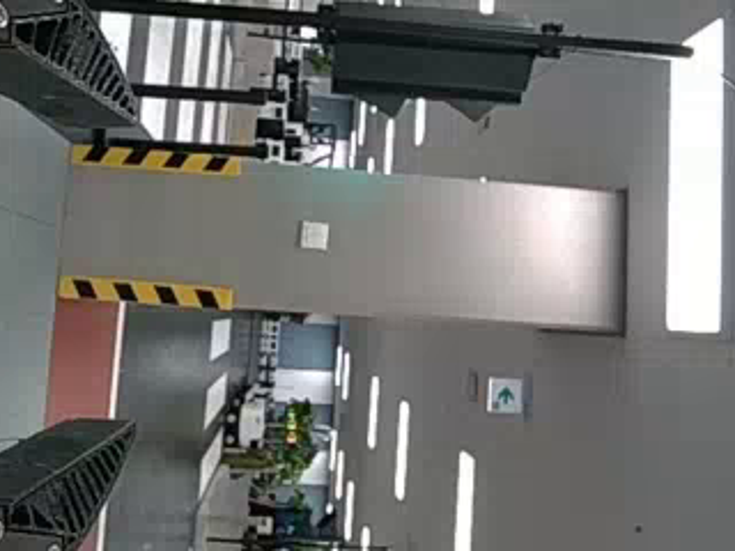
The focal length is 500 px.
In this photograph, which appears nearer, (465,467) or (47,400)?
(47,400)

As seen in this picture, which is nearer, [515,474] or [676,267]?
[676,267]

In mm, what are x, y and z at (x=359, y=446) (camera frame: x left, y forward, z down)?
(167, 9129, 3140)

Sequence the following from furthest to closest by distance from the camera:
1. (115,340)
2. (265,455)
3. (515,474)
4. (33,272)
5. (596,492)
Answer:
(265,455) → (515,474) → (115,340) → (596,492) → (33,272)

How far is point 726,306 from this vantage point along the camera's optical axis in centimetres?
192.6

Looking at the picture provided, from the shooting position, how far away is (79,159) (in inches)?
86.17

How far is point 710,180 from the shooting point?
203.8cm

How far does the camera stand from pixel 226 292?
7.350 ft

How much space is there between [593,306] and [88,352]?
268.0 cm

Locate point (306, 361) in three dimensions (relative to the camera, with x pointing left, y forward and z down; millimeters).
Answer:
(1339, 10712, 1869)

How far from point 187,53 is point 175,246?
272.5cm

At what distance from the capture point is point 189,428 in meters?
5.582

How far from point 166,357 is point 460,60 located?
3.679m

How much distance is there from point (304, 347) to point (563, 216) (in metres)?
8.768

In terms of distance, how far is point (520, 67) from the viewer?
5.939 feet

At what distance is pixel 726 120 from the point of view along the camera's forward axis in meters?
1.978

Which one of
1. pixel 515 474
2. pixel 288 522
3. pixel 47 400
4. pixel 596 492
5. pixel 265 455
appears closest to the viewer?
pixel 47 400

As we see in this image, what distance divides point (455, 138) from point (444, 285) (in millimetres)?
3274

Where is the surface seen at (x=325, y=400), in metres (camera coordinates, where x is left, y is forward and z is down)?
(0.933, 10.641, 2.691)

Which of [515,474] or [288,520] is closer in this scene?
[515,474]

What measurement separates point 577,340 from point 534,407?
2.172 feet

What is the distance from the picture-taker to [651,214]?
237.7 centimetres

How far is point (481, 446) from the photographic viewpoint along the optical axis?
411.6 centimetres
